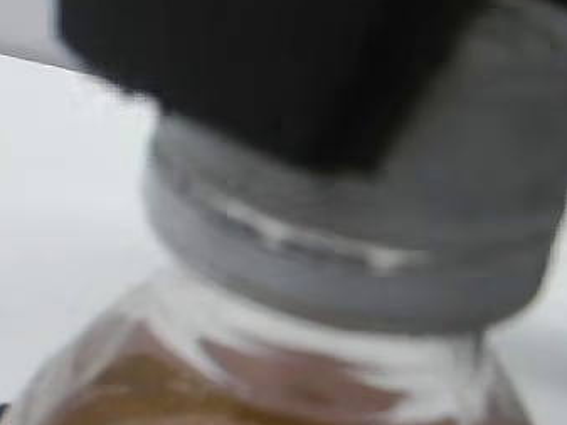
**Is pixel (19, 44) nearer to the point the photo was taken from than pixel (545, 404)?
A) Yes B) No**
B) No

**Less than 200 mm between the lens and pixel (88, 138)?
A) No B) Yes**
A) No

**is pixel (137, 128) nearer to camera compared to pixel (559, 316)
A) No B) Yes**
A) No

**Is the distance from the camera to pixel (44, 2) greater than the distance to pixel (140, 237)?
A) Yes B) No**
A) Yes

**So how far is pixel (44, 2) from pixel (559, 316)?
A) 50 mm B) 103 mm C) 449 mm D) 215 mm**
C) 449 mm

